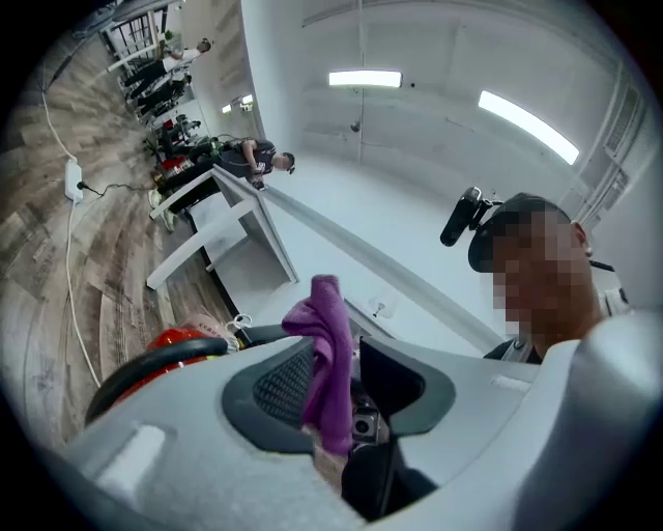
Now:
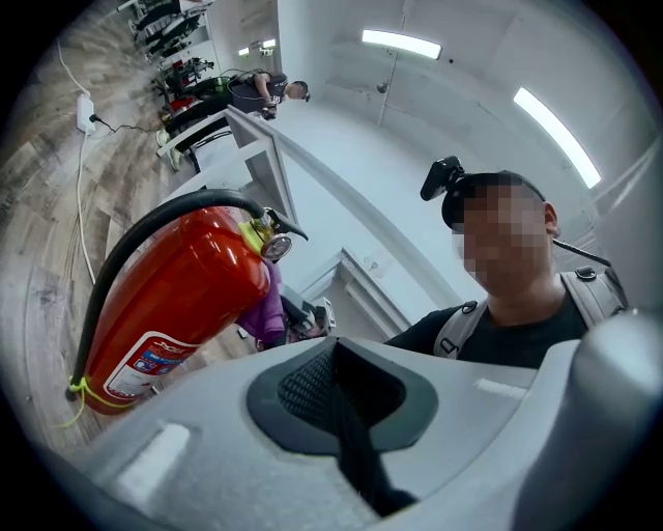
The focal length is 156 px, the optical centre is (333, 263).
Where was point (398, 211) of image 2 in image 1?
[394, 244]
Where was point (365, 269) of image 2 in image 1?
[370, 314]
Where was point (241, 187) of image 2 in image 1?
[238, 242]
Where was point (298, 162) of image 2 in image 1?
[291, 213]
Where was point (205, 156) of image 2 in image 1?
[200, 213]
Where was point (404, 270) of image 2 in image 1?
[413, 303]
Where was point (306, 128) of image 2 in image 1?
[292, 178]
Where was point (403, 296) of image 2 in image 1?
[417, 330]
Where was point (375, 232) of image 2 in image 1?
[375, 270]
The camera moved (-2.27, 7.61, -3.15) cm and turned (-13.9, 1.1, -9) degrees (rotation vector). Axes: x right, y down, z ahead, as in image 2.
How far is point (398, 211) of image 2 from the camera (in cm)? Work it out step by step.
Match in image 1: (394, 244)
Lens distortion: small
With the camera's turn undone = (394, 244) rotated by (13.9, -1.1, 9) degrees = (399, 214)
Parallax in y = 214 - 211 = 3 px, too small to triangulate
Depth by eye ≈ 150.1 cm
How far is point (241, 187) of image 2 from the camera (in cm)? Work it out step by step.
Match in image 1: (238, 242)
Lens distortion: too large to triangulate
Depth by eye ≈ 166.6 cm
